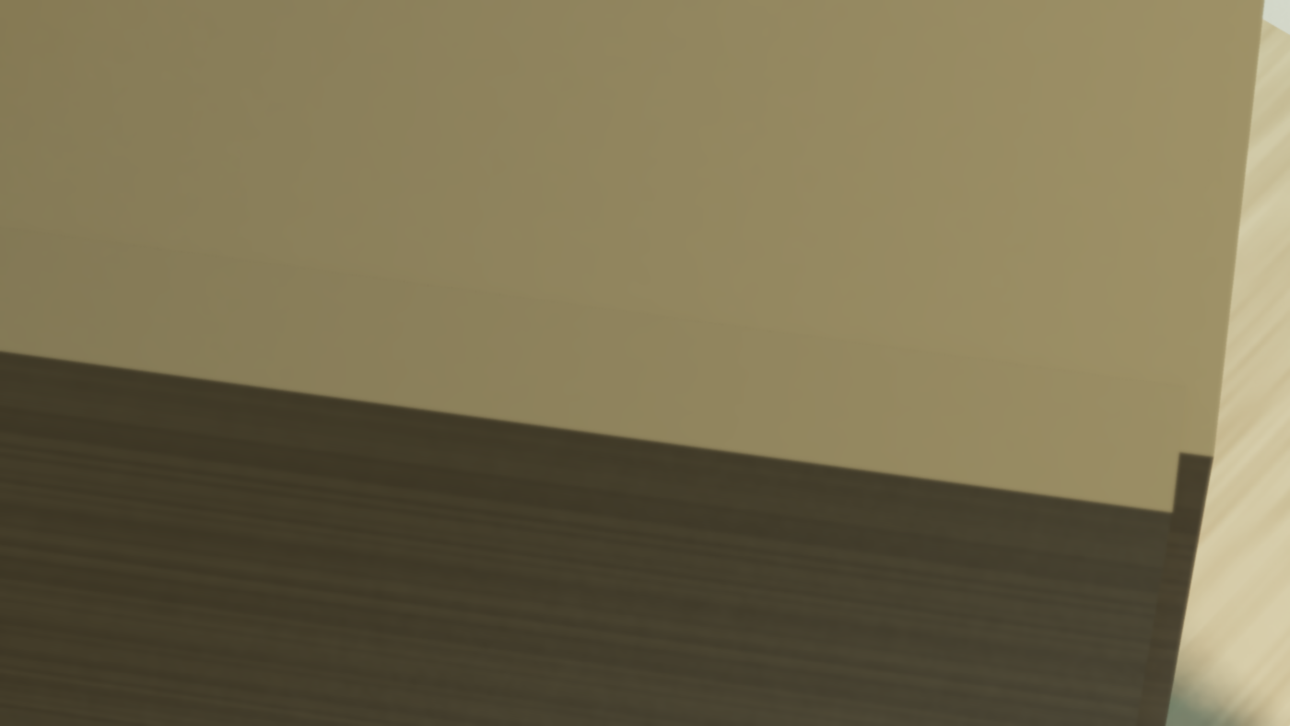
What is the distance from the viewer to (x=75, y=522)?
0.46 metres

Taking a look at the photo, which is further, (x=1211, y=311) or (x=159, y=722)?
(x=159, y=722)

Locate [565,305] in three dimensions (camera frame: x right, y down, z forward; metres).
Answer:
(-0.008, -0.006, 0.435)

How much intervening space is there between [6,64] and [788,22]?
0.279ft

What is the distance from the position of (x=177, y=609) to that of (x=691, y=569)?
6.1 cm

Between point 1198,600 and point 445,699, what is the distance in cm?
62.7

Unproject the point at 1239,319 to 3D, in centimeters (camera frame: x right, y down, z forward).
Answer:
(16.0, -1.2, 113.0)

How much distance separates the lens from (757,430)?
1.396ft

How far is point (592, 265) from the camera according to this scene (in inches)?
17.29

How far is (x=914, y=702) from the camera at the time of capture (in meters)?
0.45

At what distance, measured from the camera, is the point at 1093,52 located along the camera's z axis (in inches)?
18.00

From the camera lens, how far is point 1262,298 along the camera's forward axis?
113.4 centimetres

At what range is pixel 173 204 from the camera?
0.44 m

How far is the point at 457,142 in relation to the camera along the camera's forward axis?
450 mm

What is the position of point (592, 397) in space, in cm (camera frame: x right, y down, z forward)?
(-0.5, 0.4, 42.8)

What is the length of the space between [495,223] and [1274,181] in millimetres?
742

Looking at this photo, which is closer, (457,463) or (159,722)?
(457,463)

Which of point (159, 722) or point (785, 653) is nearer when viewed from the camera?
point (785, 653)

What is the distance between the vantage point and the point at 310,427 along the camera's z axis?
1.421 feet

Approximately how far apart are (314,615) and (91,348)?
0.151 ft

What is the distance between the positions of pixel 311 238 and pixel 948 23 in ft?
0.24
